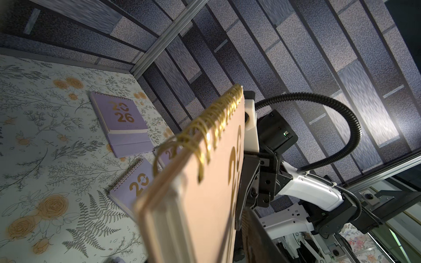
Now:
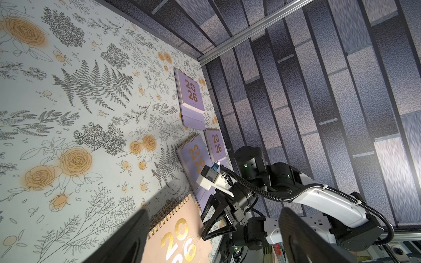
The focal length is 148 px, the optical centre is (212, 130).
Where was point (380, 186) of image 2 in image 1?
[340, 143]
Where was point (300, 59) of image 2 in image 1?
[234, 42]
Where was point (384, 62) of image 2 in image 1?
[309, 25]
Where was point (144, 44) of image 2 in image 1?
[22, 76]
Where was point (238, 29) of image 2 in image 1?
[162, 27]
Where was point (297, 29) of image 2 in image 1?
[223, 12]
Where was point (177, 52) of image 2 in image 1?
[91, 72]
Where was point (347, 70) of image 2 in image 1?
[280, 42]
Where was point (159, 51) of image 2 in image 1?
[56, 79]
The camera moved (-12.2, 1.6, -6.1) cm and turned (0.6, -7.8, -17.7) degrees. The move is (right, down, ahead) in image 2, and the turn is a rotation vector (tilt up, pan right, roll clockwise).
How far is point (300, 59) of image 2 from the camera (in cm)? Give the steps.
In image 1: (234, 42)
Lens distortion: small, but non-square pixels can throw off triangulation
Depth by eye: about 69.5 cm
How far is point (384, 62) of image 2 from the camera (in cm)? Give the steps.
In image 1: (309, 25)
Lens distortion: small, but non-square pixels can throw off triangulation
Depth by eye: about 58.6 cm
